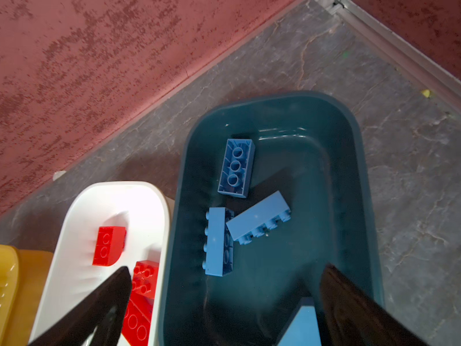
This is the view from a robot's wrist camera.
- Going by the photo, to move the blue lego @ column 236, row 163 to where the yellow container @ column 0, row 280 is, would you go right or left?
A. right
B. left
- B
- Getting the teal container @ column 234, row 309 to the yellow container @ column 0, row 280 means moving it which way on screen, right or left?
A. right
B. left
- B
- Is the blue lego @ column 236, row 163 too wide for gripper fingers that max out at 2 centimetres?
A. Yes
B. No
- A
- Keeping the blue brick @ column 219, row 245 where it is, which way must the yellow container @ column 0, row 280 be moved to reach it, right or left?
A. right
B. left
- A
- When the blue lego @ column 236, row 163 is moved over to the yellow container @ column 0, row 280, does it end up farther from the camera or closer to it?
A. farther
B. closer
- A
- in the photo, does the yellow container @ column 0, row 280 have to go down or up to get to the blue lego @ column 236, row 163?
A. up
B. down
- A
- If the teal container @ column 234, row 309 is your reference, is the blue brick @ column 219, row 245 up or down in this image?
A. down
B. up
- B
